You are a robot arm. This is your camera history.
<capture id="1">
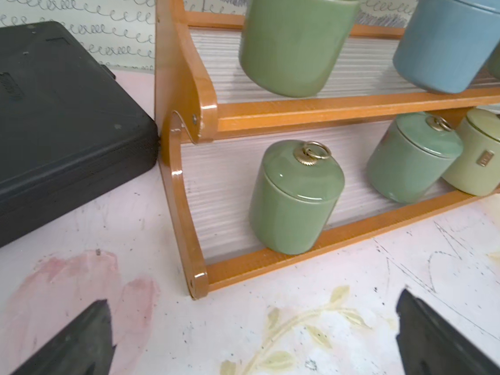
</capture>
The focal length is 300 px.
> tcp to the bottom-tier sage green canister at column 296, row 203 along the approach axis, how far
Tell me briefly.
The bottom-tier sage green canister at column 296, row 203: 13.2 cm.
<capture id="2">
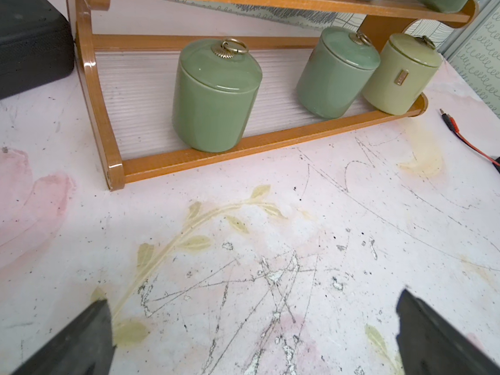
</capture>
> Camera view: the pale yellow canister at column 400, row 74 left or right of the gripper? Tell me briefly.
My answer: right.
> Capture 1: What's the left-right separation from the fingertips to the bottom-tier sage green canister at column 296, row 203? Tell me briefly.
Just about 3.1 cm to the right.
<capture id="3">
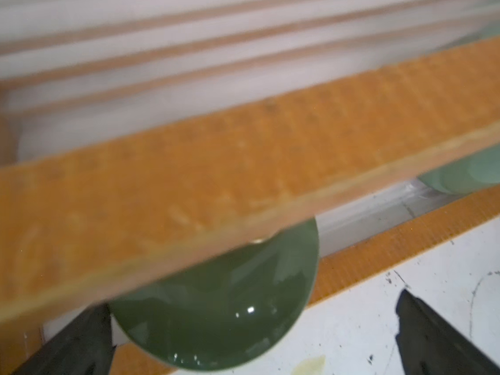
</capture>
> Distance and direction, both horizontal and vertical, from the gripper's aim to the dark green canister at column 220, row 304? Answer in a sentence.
Translate 1.1 cm to the left and 1.0 cm up.
